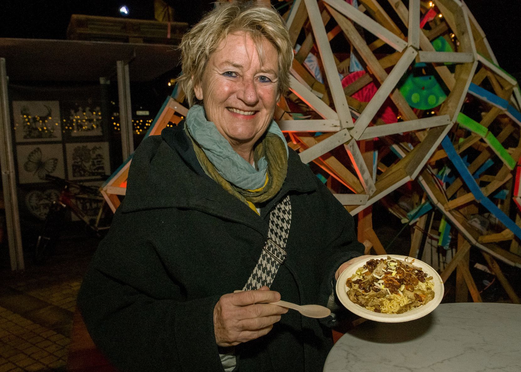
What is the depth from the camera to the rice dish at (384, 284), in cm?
157.3
